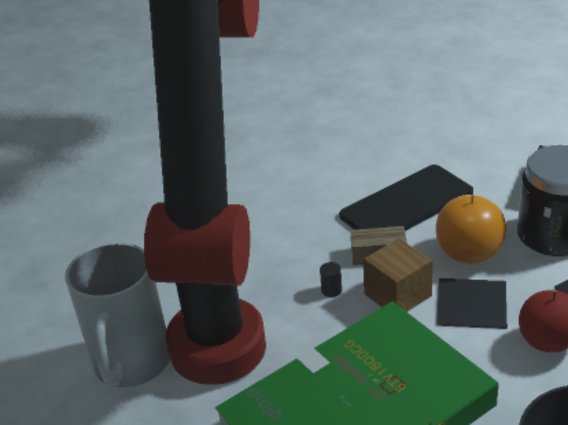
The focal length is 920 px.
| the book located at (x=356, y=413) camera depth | 784 millimetres. |
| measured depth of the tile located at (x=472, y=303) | 920 millimetres. |
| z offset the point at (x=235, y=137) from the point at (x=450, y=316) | 302 millimetres. |
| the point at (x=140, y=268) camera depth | 872 millimetres. |
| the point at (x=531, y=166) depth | 940 millimetres. |
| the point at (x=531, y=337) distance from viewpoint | 841 millimetres. |
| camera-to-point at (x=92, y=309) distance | 816 millimetres. |
